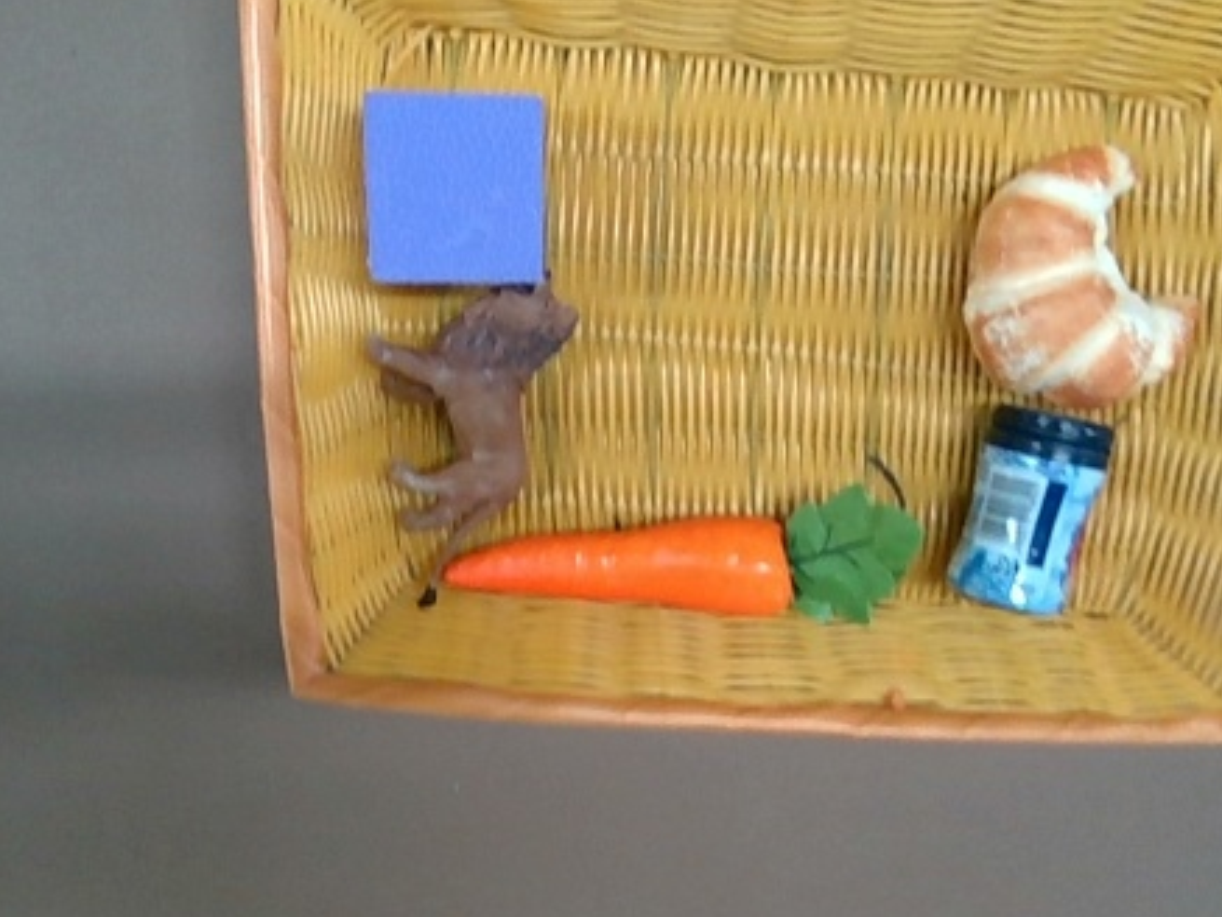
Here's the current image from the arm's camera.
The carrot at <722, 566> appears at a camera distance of 43.5 centimetres.
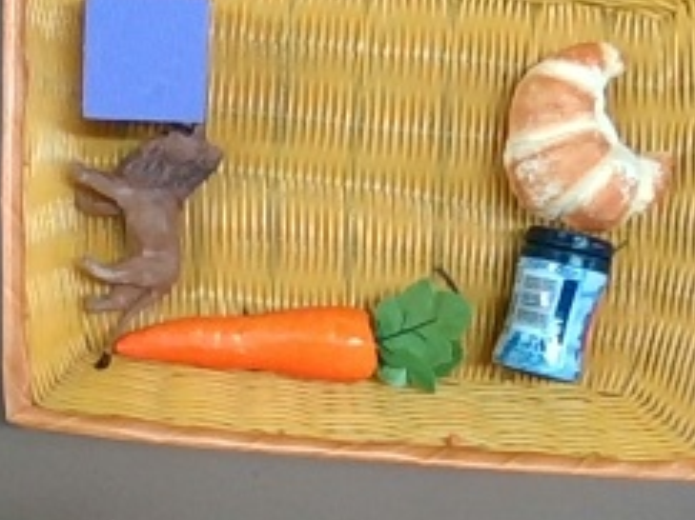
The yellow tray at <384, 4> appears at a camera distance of 59.8 centimetres.
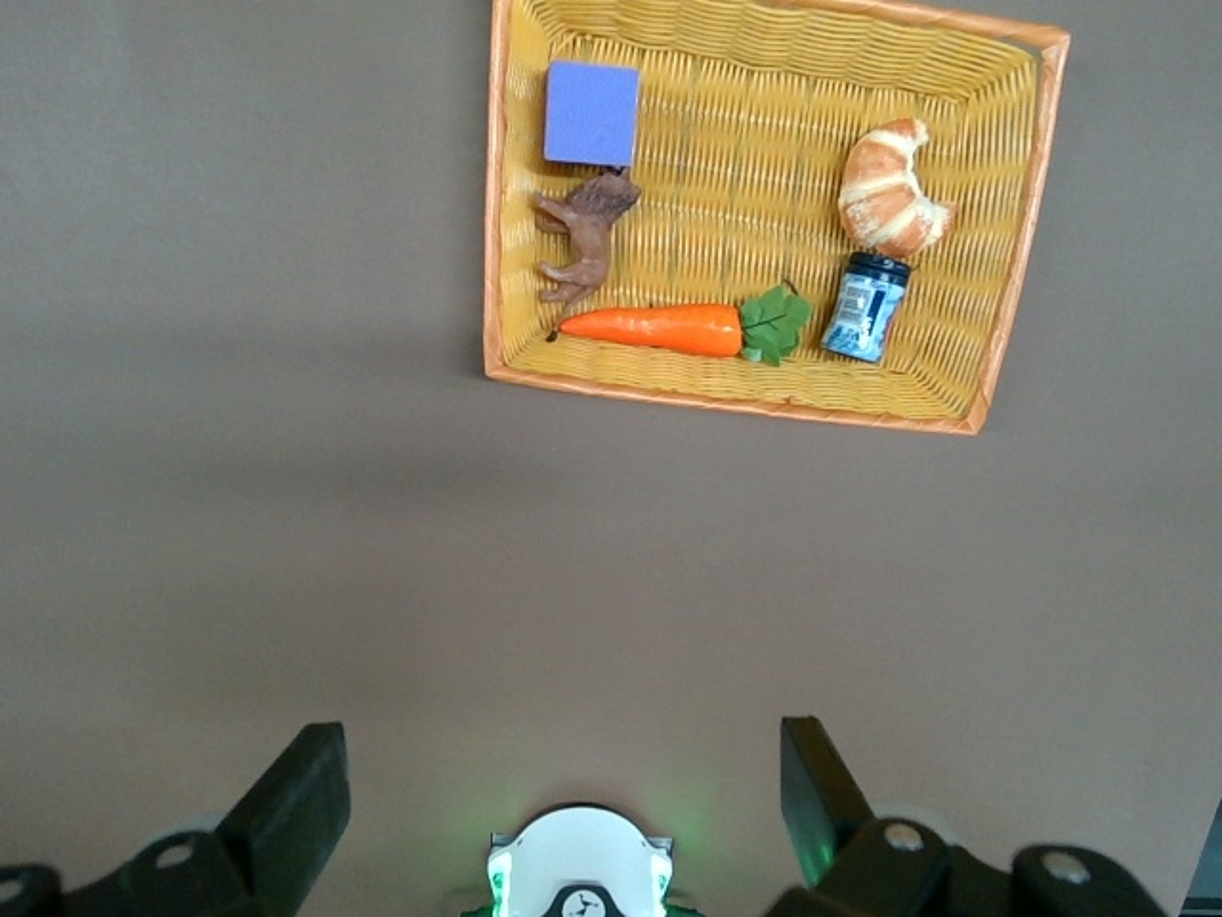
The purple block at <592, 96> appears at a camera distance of 49.1 centimetres.
